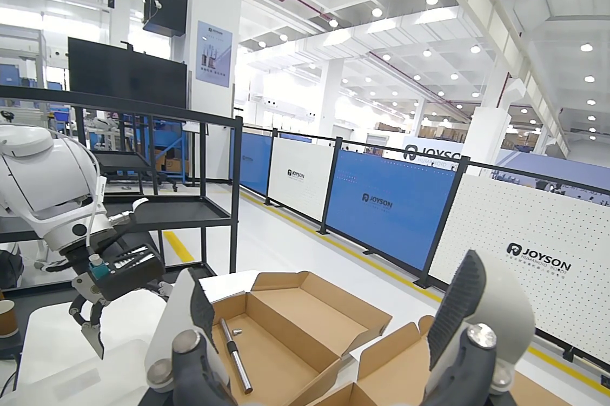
* **width of the poster near (214, 42) in scene (m):** 0.33
* **length (the poster near (214, 42)) (m):** 0.55
* **the poster near (214, 42) distance from viewpoint (m):** 2.51
